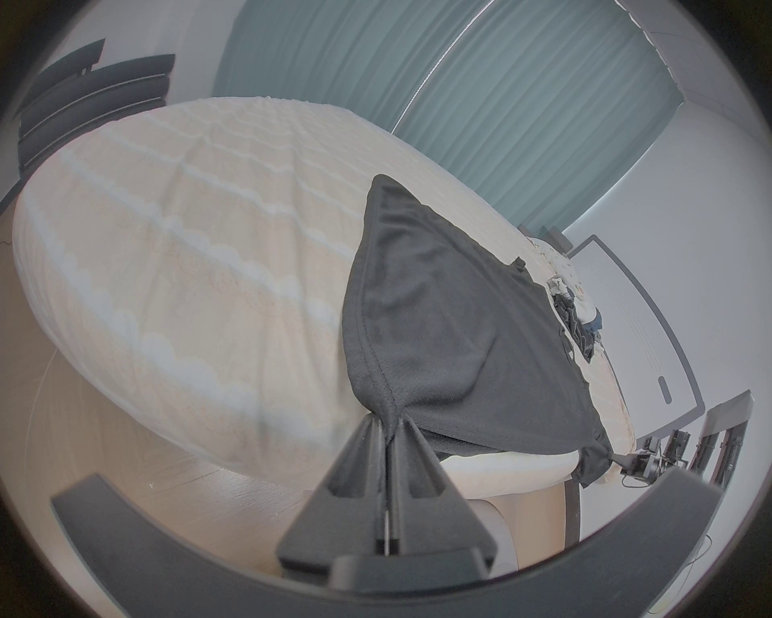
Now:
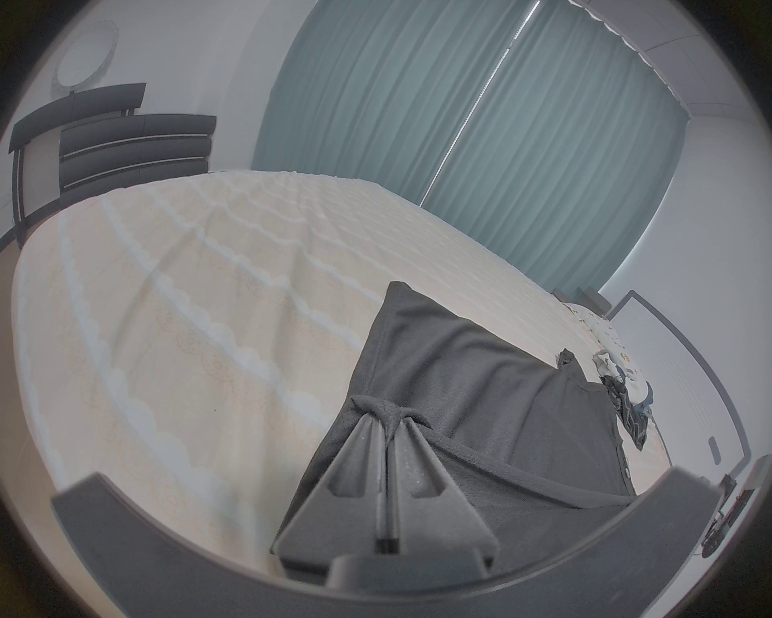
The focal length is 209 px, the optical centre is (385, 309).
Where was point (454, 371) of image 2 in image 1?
[420, 234]
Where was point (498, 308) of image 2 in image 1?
[459, 217]
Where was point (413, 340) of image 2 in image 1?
[388, 211]
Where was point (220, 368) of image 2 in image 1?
[255, 209]
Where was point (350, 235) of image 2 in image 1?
[331, 147]
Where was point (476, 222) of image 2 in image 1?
[447, 154]
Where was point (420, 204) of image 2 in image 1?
[390, 133]
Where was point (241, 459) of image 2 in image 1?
[279, 254]
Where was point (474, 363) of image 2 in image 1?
[435, 234]
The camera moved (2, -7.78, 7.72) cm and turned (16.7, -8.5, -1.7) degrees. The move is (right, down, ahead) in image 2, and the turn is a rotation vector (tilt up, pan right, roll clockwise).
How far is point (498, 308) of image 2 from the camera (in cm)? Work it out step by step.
In image 1: (459, 217)
Lens distortion: too large to triangulate
Estimated depth ≈ 42.1 cm
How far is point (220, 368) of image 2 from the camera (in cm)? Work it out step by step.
In image 1: (255, 209)
Lens distortion: too large to triangulate
Estimated depth ≈ 11.0 cm
